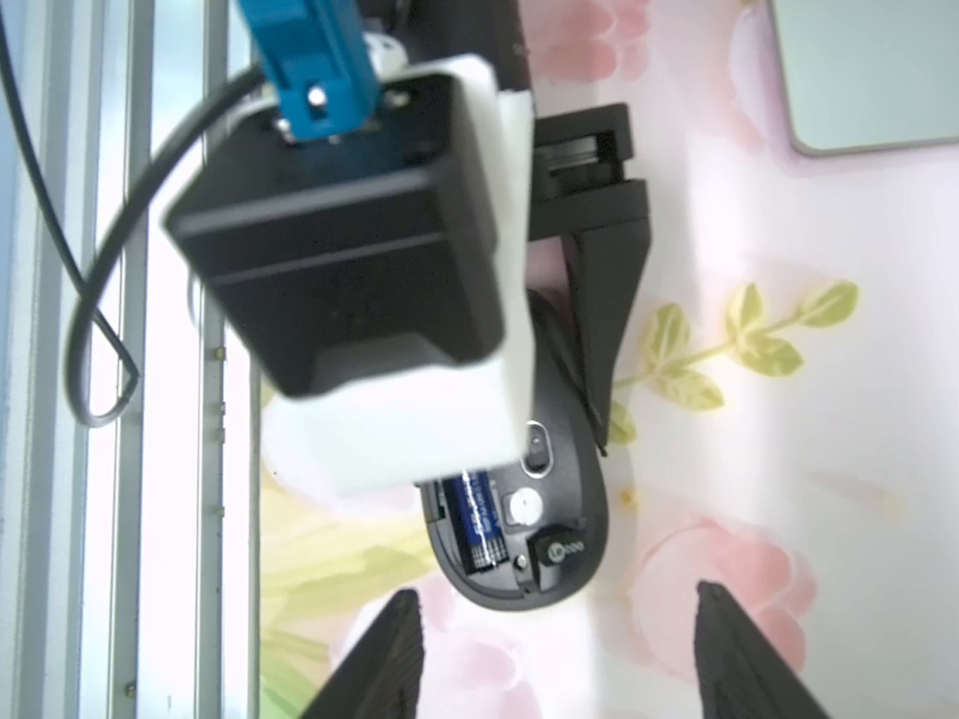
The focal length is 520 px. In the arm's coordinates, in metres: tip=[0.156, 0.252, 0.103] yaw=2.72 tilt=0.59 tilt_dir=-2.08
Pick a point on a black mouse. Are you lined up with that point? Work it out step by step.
Black mouse: pixel (518, 522)
Going straight down, the gripper lands at: (546, 524)
Offset right in the image ≈ -0.009 m
Offset up in the image ≈ 0.000 m
Image right, in the arm's axes = (cos(yaw), sin(yaw)) = (cos(2.72), sin(2.72)) = (-0.912, 0.409)
Image up, in the arm's axes = (-sin(yaw), cos(yaw)) = (-0.409, -0.912)
Move = offset right · image right + offset up · image up = -0.009 · (-0.912, 0.409) + 0.000 · (-0.409, -0.912) = (0.008, -0.004) m
New position = tip + move = (0.156, 0.252) + (0.008, -0.004) = (0.164, 0.248) m
Distance to move = √(0.008² + (-0.004)²) = 0.009 m
Lined up (within 0.02 m)? 0.009 < 0.02, so yes
